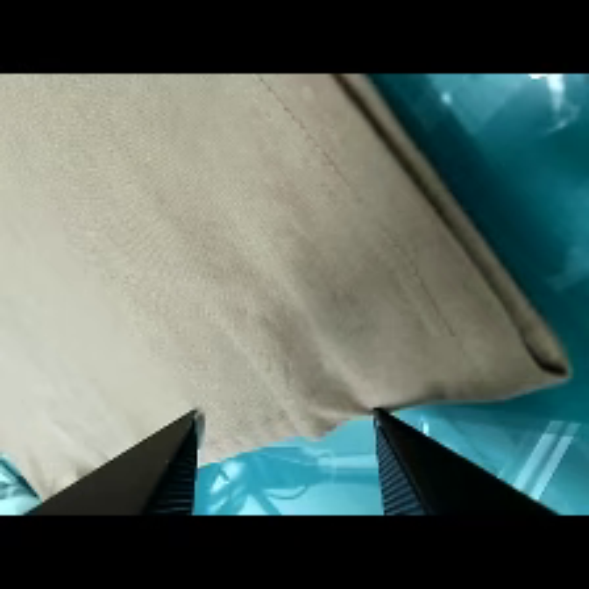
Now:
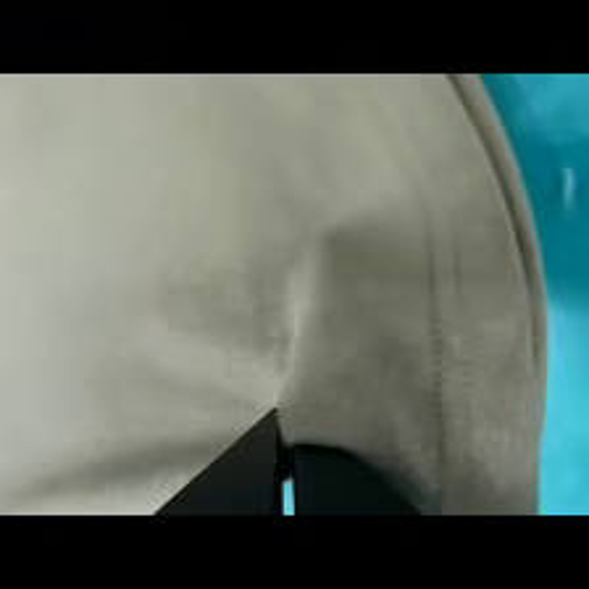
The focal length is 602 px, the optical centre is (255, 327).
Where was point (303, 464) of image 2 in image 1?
on the gripper
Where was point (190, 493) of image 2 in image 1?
on the gripper
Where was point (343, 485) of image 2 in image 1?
on the gripper
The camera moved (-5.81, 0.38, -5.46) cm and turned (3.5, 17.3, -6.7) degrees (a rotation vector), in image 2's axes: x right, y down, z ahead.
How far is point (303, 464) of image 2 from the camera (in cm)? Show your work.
Match in image 1: it moves with the camera, so can't triangulate
Depth by eye ≈ 15.3 cm
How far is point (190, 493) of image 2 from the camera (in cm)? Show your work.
Match in image 1: it moves with the camera, so can't triangulate
Depth by eye ≈ 13.5 cm
